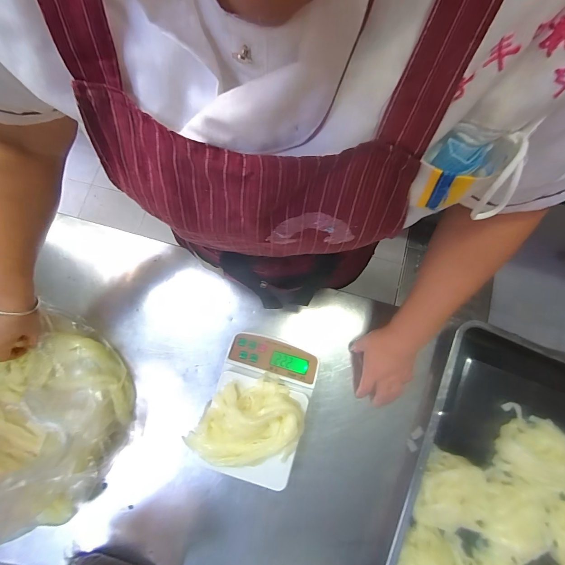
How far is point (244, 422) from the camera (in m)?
0.431
